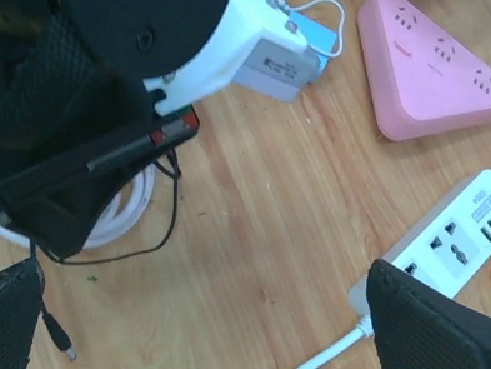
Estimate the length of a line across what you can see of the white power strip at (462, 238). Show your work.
Physical span ≈ 5.4 cm
Edges: (433, 209), (485, 261)
Apparent span = √((485 − 433)² + (261 − 209)²) = 74 px
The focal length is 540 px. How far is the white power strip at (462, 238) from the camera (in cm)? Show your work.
Distance from the camera = focal length × physical span / apparent span = 540 × 5.4 / 74 = 39.4 cm
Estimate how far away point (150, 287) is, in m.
0.359
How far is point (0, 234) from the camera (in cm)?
34.1
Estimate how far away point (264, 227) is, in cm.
39.3
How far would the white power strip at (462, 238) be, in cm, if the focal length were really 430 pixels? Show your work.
Distance from the camera = focal length × physical span / apparent span = 430 × 5.4 / 74 = 31.4 cm
